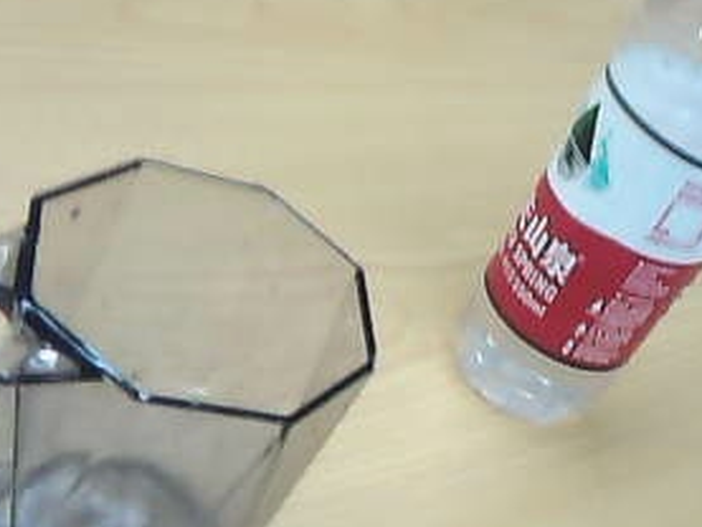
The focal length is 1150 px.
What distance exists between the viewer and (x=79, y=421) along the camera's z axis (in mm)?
242

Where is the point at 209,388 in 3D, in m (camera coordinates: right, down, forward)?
(-0.037, 0.033, 0.307)

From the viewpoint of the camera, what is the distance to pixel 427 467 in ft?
1.297

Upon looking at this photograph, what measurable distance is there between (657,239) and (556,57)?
0.329 meters

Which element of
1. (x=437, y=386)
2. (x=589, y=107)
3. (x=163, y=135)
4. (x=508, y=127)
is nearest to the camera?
(x=589, y=107)

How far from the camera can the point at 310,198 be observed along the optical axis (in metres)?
0.489

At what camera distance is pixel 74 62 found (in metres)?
0.500

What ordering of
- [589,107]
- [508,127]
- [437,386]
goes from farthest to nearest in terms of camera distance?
[508,127]
[437,386]
[589,107]

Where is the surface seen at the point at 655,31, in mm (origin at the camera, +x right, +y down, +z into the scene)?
(95, -72, 360)

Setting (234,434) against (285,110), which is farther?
(285,110)

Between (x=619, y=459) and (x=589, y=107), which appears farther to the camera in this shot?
(x=619, y=459)

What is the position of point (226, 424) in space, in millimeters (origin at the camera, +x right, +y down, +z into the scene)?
(-25, 33, 235)

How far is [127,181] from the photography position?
0.284 m

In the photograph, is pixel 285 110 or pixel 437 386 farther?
pixel 285 110

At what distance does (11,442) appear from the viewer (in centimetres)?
26.2

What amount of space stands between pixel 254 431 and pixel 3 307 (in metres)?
0.057

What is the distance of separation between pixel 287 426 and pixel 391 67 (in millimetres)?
385

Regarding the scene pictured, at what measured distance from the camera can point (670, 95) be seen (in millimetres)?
354

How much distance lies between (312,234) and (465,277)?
209 mm

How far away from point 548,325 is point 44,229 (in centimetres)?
20.3

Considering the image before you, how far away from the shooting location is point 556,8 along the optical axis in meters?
0.737

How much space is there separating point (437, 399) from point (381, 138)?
0.164 m

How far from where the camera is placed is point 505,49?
66.8 cm
